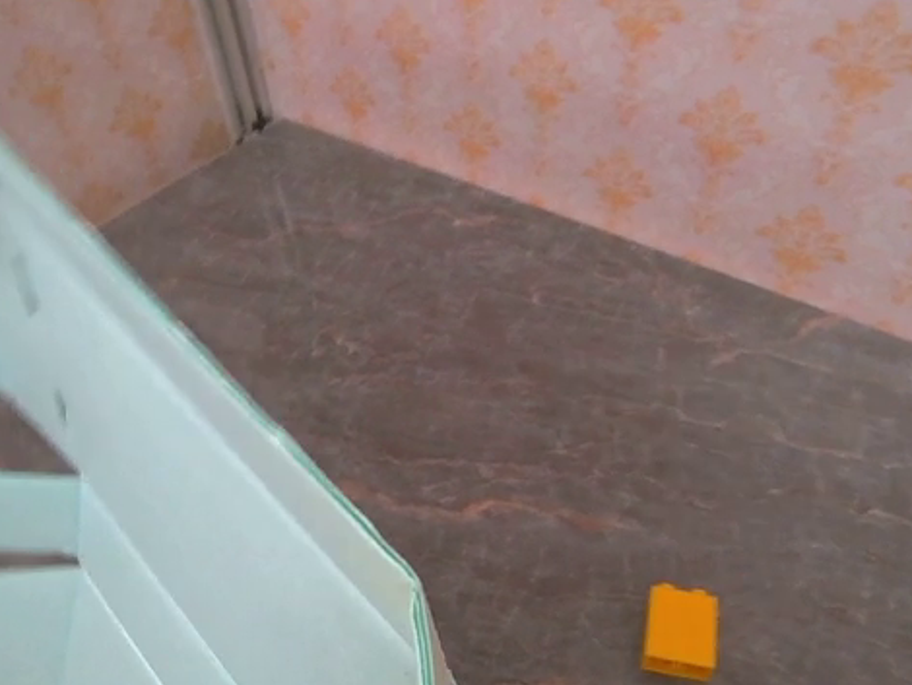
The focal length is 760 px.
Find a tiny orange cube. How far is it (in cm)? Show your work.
Location: (680, 631)
Edge pixels: (676, 674), (688, 590)
Apparent size = sqrt((688 - 676)^2 + (674 - 590)^2) = 85 px
Actual size ≈ 4.2 cm
Depth = focal length * actual size / apparent size = 760 * 4.2 / 85 = 37.6 cm
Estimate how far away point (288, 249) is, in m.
0.616
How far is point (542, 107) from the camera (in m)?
0.582
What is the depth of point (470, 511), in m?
0.435
